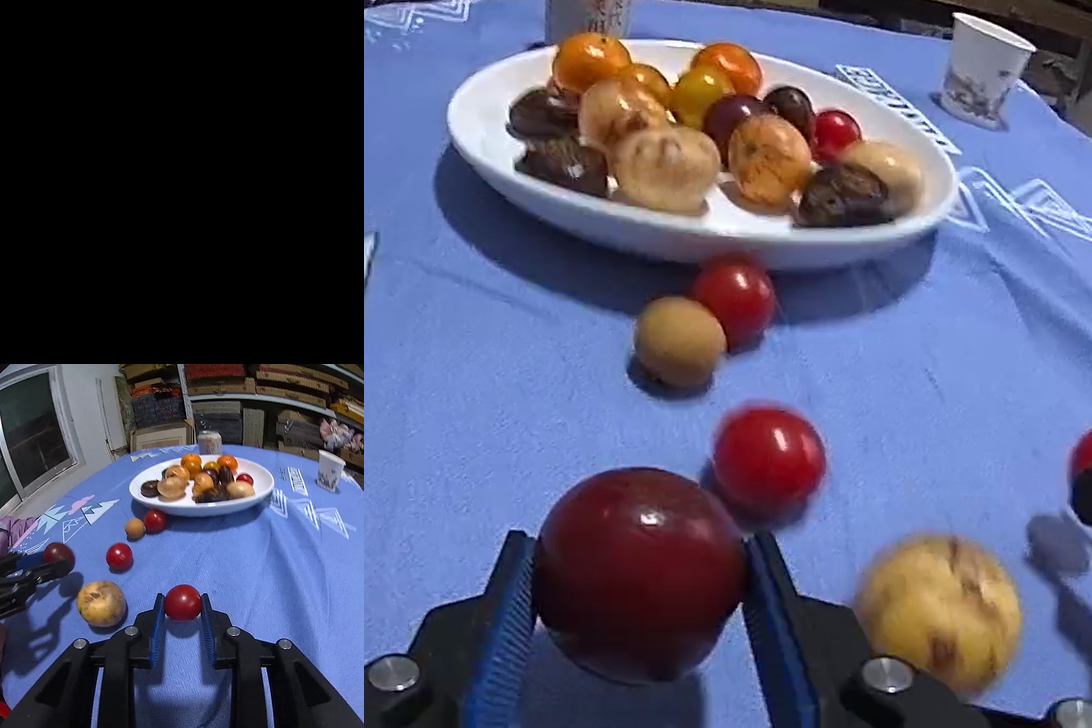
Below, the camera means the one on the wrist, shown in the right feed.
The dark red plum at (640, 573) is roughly four centimetres across.
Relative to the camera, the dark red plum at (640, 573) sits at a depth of ten centimetres.
